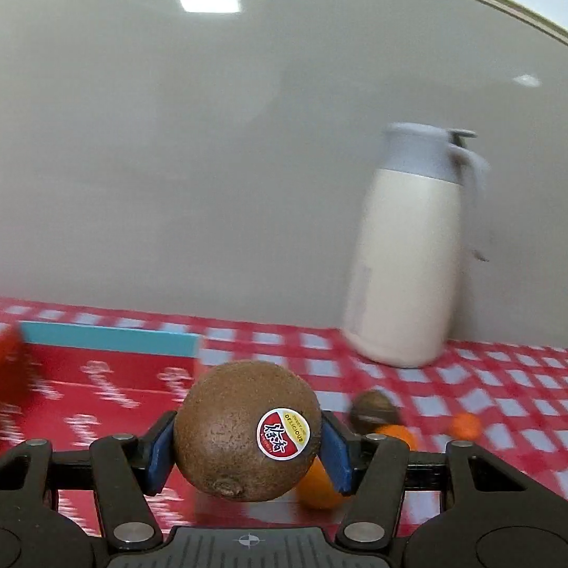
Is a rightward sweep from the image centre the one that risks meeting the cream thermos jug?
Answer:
Yes.
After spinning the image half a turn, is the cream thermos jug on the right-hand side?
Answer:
No.
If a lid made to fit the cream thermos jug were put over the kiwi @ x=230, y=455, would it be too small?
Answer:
No.
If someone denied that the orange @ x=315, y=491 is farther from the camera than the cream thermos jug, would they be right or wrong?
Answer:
Right.
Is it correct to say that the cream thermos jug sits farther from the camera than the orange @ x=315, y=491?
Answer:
Yes.
